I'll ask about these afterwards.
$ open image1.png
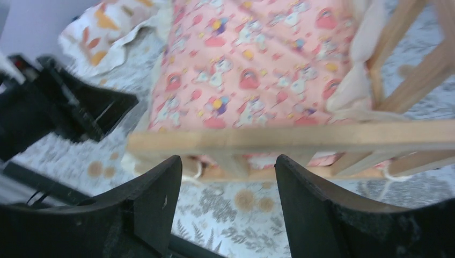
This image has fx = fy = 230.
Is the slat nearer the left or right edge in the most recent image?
right
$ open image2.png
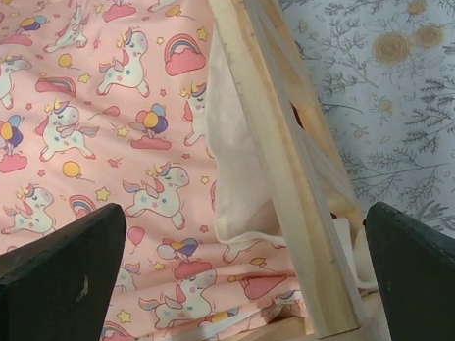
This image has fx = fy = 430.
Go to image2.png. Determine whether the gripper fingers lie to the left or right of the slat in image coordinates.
left
